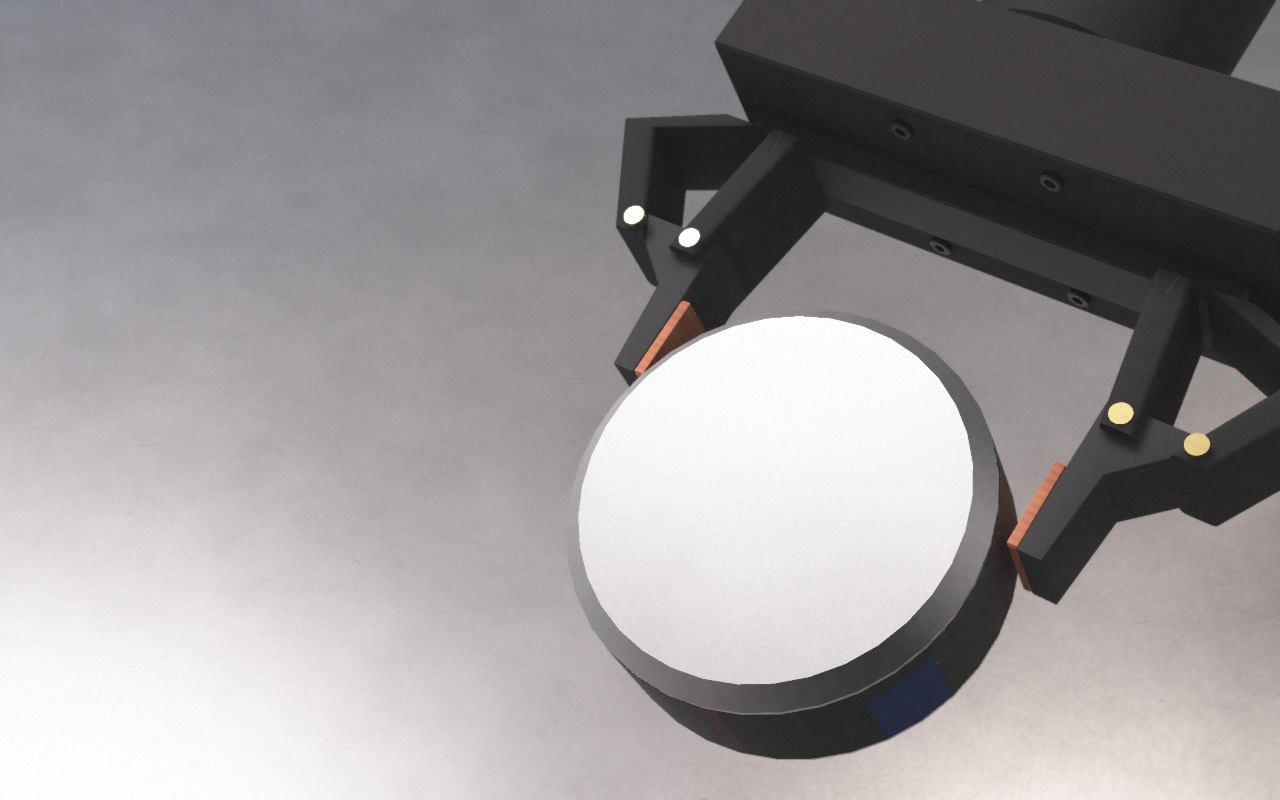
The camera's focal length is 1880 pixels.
The can seen at (x=795, y=534) has a depth from the camera of 35.0 centimeters.
The estimated distance from point (x=235, y=182) to the can seen at (x=795, y=534) is 62.3 centimeters.
Along the camera's viewing axis, point (x=1, y=667) is 70.2 centimeters out.
The camera depth at point (x=1179, y=43) is 37.8 centimeters.
Looking through the camera, point (x=780, y=602) is about 34.4 centimeters away.
In this photo, of point (x=655, y=168) and point (x=300, y=785), the one closer to the camera is point (x=655, y=168).
The segment joining point (x=828, y=301) and point (x=1179, y=43) has a length of 50.3 centimeters.
